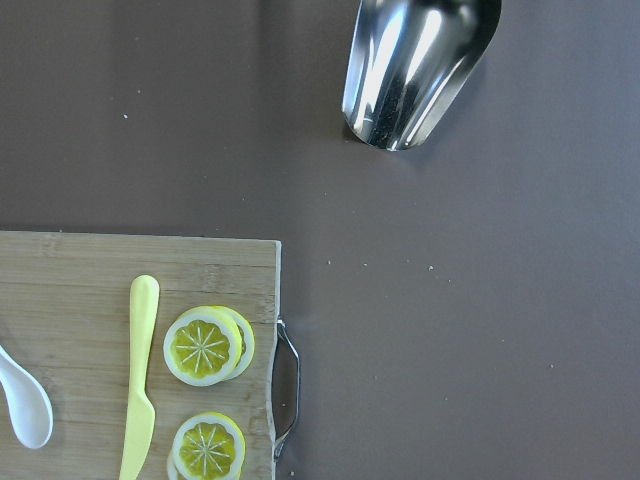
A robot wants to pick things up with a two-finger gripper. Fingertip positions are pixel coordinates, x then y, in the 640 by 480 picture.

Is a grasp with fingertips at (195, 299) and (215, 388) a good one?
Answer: Yes

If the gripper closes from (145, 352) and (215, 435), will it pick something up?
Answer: No

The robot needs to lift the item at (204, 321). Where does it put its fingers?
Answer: [[175, 302], [244, 387]]

